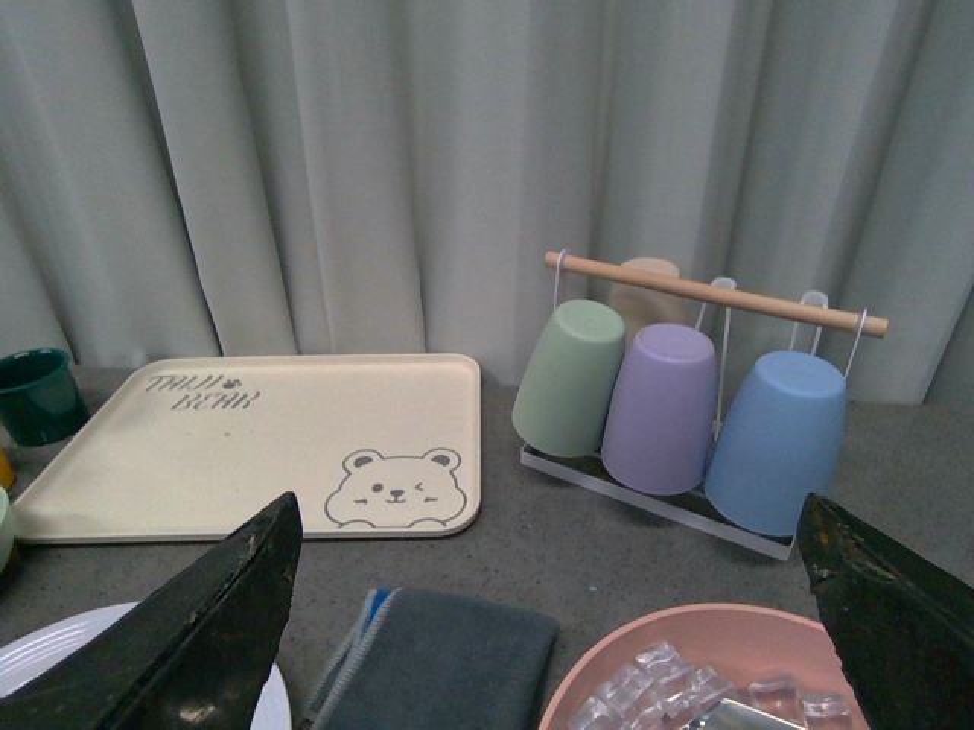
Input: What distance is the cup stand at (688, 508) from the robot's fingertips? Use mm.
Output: About 410mm
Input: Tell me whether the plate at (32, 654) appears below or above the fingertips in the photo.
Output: Below
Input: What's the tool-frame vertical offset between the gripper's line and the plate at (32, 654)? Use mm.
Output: Down: 252mm
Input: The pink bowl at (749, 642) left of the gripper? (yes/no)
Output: No
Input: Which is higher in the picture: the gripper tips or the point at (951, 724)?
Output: The gripper tips
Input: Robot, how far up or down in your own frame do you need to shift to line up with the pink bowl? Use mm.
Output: Down: 197mm
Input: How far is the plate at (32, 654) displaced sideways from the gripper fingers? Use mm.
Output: Left: 277mm
